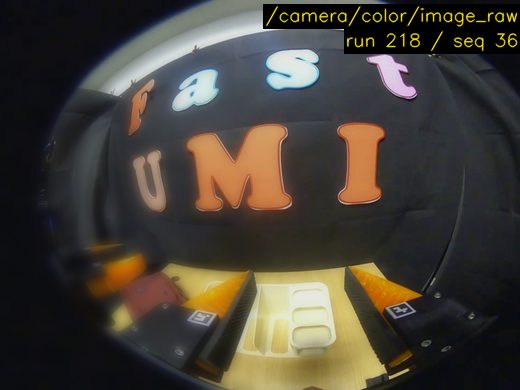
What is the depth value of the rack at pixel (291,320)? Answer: 0.293m
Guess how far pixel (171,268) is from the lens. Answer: 0.819m
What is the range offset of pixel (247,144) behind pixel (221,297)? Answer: 0.412m
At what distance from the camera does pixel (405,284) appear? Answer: 0.558m
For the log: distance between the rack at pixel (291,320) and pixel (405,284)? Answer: 0.777m
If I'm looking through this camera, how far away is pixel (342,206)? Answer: 0.520m
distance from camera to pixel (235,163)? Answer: 0.541m
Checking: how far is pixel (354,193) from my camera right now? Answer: 0.495m
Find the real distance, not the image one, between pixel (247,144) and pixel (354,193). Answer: 0.381m
